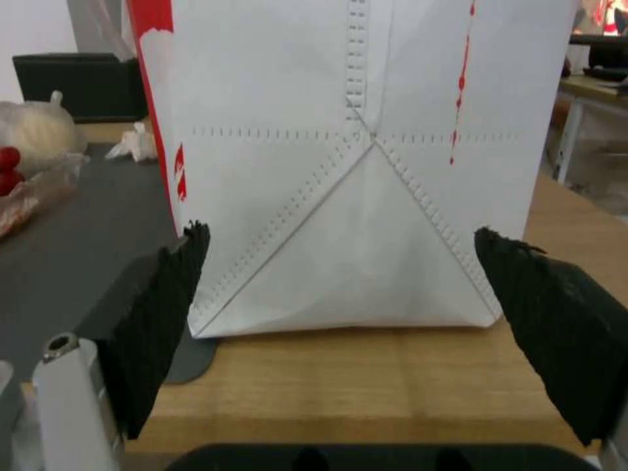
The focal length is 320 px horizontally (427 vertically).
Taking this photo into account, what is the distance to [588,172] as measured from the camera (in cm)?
124.2

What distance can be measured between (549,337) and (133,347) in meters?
0.113

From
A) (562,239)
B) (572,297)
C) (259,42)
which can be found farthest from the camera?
(562,239)

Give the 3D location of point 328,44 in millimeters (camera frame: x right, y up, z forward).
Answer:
(7, 68, 151)

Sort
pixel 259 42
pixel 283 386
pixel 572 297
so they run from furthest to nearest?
pixel 283 386 > pixel 259 42 > pixel 572 297

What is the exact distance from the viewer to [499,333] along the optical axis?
214 mm

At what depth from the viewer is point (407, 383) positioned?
185 millimetres

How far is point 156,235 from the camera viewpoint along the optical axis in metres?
0.332

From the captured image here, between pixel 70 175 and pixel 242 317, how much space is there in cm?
31.5

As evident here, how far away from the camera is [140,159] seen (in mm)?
466

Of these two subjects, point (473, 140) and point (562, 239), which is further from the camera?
point (562, 239)

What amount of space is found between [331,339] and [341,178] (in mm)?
82

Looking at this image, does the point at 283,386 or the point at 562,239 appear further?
the point at 562,239

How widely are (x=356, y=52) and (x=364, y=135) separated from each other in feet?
0.097

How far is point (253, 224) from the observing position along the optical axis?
175 mm

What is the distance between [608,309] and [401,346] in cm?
13.1

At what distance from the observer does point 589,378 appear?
0.079 meters

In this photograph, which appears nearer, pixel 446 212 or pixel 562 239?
pixel 446 212

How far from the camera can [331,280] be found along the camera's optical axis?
183 millimetres

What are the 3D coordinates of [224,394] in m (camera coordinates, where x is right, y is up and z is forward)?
(-0.051, -0.067, 0.179)

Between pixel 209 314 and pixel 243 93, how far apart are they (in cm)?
9.9

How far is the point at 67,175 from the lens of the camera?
1.203 feet

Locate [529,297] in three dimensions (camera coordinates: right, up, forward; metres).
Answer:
(0.067, -0.015, 0.098)
